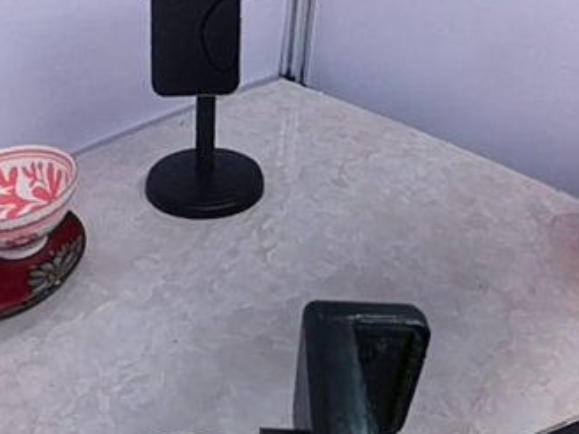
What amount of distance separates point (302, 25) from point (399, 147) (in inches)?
11.63

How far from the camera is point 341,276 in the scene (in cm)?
49.3

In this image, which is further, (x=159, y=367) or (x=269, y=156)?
(x=269, y=156)

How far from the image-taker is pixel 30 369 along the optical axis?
39.1 cm

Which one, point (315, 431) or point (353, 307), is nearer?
point (315, 431)

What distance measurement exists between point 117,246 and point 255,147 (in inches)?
8.49

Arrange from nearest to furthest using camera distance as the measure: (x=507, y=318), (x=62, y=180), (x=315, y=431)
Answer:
(x=315, y=431), (x=507, y=318), (x=62, y=180)

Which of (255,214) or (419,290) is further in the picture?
(255,214)

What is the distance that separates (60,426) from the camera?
1.158 ft

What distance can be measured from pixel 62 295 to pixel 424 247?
302 mm

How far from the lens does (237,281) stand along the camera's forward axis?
1.576 feet

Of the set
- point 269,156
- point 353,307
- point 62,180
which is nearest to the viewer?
point 353,307

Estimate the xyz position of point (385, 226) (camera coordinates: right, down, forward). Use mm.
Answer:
(86, 8, 555)

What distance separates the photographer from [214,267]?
1.617 ft

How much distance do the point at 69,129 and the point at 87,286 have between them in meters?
0.261

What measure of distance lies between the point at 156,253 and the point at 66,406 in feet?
0.549

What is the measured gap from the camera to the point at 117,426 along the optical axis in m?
0.356

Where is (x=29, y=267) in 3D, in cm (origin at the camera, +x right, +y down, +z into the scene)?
(-21.0, 3.5, 47.3)

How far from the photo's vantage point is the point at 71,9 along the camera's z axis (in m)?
0.604

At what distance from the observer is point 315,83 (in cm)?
93.1

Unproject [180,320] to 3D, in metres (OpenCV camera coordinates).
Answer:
(-0.079, 0.072, 0.440)

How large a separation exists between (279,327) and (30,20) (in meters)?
0.398

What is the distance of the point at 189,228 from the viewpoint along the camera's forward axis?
1.770ft
